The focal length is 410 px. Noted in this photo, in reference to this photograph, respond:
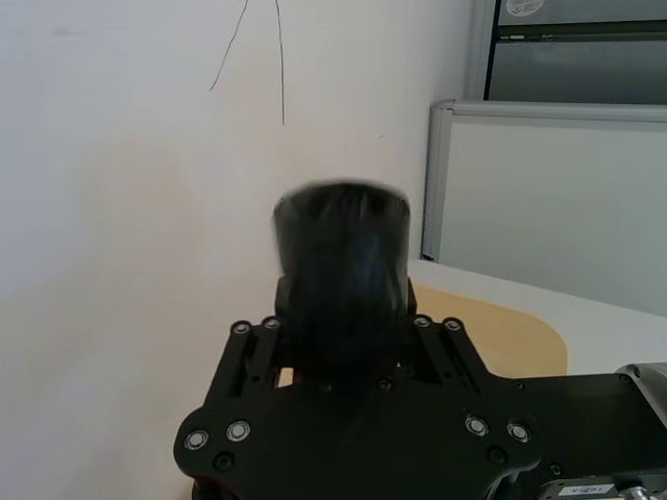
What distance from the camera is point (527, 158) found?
2.204 feet

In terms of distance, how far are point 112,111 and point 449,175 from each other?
2.061ft

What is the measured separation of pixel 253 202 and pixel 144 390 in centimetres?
15.3

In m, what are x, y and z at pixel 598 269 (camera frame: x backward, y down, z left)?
(-0.706, 0.025, -0.459)

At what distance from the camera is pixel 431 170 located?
2.454ft

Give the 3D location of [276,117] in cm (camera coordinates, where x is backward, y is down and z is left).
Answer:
(-32.4, -10.9, 4.5)

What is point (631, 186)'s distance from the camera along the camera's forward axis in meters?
0.63

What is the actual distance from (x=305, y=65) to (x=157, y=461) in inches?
12.84

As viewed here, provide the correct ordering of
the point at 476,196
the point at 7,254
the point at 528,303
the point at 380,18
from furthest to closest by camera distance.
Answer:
the point at 476,196
the point at 528,303
the point at 380,18
the point at 7,254

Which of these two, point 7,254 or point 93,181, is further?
point 93,181

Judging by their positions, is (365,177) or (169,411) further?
(365,177)

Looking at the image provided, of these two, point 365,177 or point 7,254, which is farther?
point 365,177

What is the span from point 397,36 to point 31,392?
0.51 metres

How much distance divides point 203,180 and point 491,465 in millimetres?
235

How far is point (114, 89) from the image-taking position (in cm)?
20.2

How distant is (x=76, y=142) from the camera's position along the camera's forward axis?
0.19 m

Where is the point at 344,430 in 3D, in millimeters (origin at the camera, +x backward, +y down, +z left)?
(-102, 44, -3)

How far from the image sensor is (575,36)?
81.4cm

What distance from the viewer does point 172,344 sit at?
276 millimetres

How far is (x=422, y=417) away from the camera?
0.10 metres

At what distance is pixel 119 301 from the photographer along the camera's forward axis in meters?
0.23

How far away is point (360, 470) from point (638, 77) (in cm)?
101.6

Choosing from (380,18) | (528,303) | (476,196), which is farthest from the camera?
(476,196)
